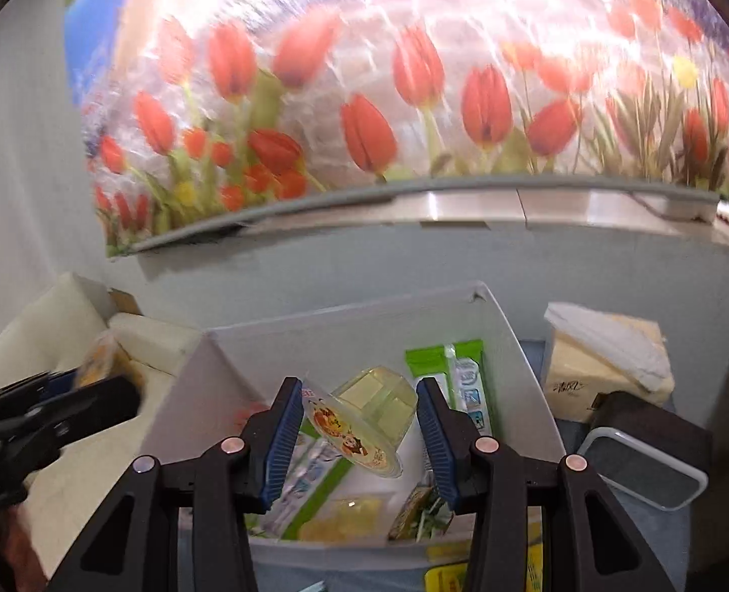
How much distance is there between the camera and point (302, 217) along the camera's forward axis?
50.4 cm

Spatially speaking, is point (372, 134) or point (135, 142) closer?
point (372, 134)

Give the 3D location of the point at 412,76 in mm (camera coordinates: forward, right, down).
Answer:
(277, 54, -243)

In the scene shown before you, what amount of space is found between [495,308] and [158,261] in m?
0.790

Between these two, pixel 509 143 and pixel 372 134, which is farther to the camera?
pixel 372 134

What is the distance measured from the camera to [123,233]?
0.550 metres

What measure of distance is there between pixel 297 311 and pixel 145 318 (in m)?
0.713

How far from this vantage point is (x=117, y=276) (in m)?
0.860

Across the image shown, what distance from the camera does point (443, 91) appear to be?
280 mm

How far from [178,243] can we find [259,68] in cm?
44.7

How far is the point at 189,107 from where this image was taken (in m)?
0.354

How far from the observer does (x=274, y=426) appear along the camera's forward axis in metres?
0.084

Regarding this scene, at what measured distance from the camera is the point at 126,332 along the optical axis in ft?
2.845

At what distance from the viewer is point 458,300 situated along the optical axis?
0.271 metres

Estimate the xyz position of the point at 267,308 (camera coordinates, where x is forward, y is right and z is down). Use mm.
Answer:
(608, -197, 24)

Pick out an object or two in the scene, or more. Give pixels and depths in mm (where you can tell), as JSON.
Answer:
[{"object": "cartoon foil lid", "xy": [362, 425], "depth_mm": 98}, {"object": "grey-rimmed tray", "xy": [640, 467]}, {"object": "blue-grey bench", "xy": [665, 538]}, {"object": "beige tissue pack", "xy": [609, 362], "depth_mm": 186}]

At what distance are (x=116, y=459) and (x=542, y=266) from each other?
1050mm

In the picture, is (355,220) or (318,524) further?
(355,220)
